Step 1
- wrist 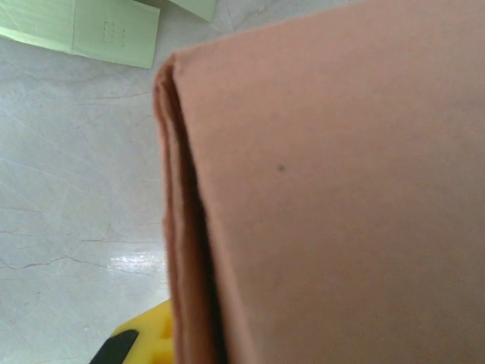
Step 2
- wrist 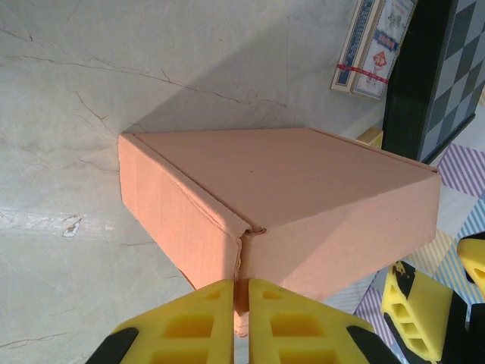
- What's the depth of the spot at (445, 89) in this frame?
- 30.4 cm
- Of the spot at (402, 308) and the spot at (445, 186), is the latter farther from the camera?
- yes
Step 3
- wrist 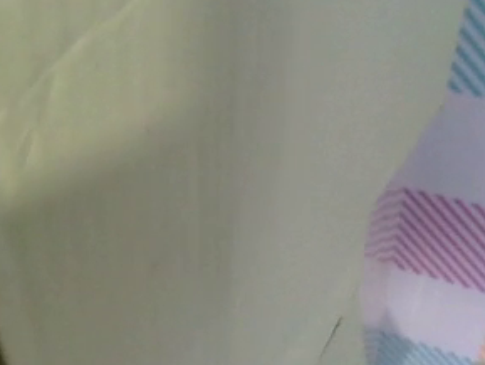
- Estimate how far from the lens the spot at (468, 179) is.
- 47.3 cm
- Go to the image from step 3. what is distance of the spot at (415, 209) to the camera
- 50.9 cm
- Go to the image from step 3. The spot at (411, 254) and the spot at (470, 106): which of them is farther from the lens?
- the spot at (411, 254)
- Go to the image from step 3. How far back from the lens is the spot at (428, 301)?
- 56.7 cm
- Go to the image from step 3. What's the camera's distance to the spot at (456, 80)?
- 43.1 cm
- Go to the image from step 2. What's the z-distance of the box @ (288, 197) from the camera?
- 11.4 cm
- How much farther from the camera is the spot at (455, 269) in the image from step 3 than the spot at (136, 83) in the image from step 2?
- 38.7 cm
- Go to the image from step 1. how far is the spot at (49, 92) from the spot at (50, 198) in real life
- 6.8 cm
